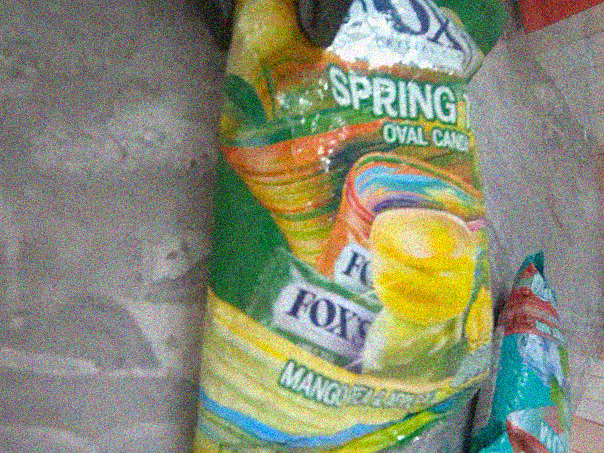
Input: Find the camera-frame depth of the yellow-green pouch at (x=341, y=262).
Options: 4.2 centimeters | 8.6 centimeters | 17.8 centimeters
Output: 8.6 centimeters
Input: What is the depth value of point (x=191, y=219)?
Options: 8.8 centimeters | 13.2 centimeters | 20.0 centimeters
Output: 8.8 centimeters
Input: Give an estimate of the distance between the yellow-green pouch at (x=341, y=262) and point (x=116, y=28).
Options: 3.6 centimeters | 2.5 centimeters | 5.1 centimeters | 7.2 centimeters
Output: 7.2 centimeters
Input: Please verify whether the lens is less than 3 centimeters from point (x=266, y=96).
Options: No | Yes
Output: No
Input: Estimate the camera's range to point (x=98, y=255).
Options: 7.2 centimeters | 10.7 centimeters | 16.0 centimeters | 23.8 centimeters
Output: 7.2 centimeters
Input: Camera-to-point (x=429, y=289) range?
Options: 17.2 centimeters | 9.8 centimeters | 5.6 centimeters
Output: 9.8 centimeters
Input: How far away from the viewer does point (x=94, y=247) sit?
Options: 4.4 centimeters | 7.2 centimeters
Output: 7.2 centimeters
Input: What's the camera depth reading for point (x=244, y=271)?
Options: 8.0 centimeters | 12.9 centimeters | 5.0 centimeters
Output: 8.0 centimeters
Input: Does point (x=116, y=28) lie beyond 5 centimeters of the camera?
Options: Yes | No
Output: Yes
